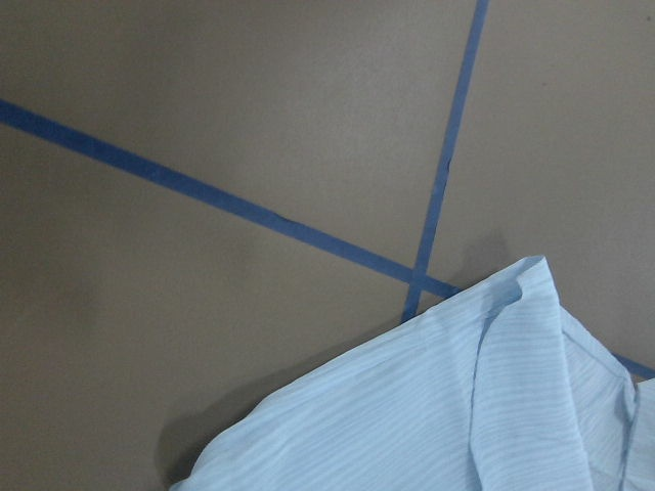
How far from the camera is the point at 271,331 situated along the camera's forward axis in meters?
0.255

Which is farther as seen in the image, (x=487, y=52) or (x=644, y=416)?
(x=644, y=416)

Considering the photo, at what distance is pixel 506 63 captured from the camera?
349mm

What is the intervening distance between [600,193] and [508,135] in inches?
4.13

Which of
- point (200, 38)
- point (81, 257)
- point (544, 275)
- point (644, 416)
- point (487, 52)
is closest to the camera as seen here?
point (81, 257)

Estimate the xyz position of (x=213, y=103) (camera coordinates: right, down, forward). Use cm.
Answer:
(-6.0, -7.6, 25.0)

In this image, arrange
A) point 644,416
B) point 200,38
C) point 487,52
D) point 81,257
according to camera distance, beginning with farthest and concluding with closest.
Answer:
point 644,416
point 487,52
point 200,38
point 81,257

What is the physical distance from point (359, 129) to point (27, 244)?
185 millimetres

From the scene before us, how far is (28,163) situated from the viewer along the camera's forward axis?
8.26 inches

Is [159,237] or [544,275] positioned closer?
[159,237]

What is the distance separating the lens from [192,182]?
24.2 centimetres

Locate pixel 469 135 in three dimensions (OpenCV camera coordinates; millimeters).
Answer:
(97, -78, 327)

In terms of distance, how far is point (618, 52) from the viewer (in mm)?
409

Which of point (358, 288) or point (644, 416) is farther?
point (644, 416)

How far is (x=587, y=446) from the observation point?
0.344 meters

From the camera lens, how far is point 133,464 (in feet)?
0.724

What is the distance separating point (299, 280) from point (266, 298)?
0.068 ft

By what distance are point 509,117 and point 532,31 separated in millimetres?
77

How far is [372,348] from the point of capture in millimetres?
271

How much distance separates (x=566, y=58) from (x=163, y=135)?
1.053 feet

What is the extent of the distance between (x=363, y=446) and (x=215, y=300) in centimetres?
11.4

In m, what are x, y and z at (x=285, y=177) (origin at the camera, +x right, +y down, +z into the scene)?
(-0.024, -0.039, 0.264)

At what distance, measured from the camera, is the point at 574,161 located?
0.374m
